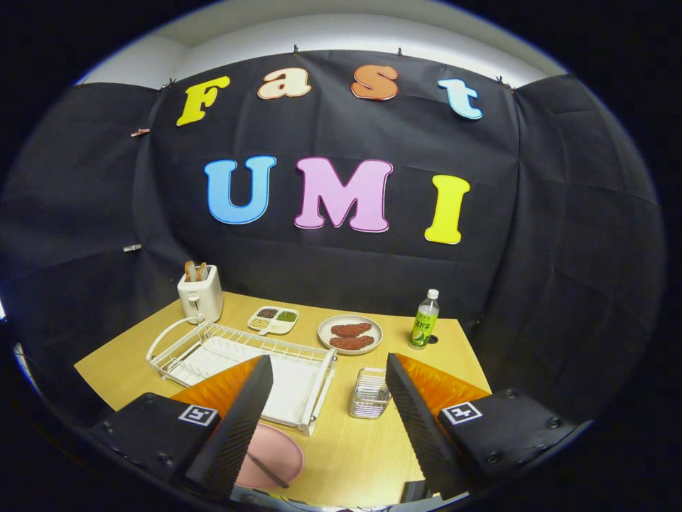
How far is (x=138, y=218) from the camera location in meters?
0.748

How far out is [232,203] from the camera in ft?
2.712

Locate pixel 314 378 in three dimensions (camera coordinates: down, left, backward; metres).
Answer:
(0.326, 0.060, -0.469)

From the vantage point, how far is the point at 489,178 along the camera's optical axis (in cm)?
76.8

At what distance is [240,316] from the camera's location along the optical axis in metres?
0.731

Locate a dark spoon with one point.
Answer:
(266, 469)

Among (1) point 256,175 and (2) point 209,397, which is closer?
(2) point 209,397

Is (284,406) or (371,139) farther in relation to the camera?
(371,139)

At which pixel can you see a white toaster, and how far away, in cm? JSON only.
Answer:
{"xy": [201, 293], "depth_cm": 60.8}

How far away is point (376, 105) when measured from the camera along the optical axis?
69.7cm

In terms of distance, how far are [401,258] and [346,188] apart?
0.367 meters

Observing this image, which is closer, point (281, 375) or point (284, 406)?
point (284, 406)

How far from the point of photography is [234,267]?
0.911 meters

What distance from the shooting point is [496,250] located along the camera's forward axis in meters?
0.861

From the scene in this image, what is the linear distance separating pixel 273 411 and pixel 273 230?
0.703m

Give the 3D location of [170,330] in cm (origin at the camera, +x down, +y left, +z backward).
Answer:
(26.9, 54.9, -56.8)

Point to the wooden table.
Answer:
(364, 456)

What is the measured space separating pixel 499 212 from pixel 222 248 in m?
1.181

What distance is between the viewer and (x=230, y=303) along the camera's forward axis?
82.2cm

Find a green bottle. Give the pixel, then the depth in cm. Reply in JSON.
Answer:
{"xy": [424, 322], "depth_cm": 58.9}

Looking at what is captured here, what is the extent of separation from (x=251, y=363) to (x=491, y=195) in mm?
1021

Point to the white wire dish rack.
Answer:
(242,355)

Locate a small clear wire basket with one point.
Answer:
(369,393)
